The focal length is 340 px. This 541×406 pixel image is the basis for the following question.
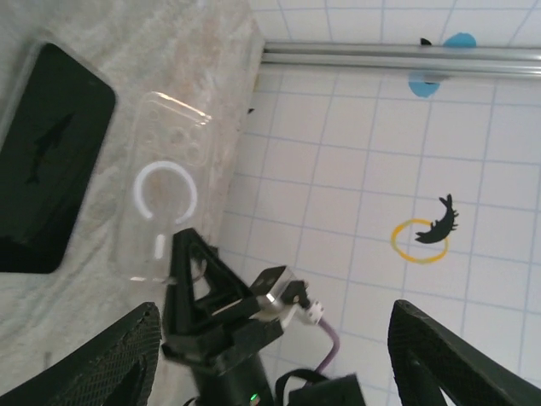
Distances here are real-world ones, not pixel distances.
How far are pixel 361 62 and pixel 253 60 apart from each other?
0.182 m

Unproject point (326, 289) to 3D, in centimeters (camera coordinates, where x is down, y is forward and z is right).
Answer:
(13.6, 52.5, 8.8)

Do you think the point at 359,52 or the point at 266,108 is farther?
the point at 266,108

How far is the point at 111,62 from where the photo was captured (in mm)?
266

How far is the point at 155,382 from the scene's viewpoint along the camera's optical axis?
40.6cm

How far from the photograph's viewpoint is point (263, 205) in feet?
1.896

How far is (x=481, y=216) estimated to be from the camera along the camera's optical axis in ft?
1.600

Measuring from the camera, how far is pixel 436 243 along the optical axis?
49.7 cm

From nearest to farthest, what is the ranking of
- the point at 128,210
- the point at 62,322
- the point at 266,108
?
the point at 62,322
the point at 128,210
the point at 266,108

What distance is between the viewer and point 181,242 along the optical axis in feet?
0.874

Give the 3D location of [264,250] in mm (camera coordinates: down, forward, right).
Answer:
(79, 562, -9)

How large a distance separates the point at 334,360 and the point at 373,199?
25.5 centimetres

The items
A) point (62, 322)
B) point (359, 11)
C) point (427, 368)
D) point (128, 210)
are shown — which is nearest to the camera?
point (427, 368)

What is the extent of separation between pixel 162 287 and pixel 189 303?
0.523 feet

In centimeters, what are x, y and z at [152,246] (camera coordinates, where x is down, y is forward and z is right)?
(4.6, 35.6, -12.6)

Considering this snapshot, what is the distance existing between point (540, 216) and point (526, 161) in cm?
8.2

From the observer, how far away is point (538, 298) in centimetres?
45.1

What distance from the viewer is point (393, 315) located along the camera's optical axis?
0.093 meters

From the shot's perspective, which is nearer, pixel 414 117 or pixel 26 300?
pixel 26 300

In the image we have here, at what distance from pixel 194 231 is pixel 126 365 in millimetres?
202

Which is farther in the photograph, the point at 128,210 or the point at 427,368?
the point at 128,210

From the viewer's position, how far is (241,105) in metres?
0.515

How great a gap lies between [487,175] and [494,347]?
244 millimetres
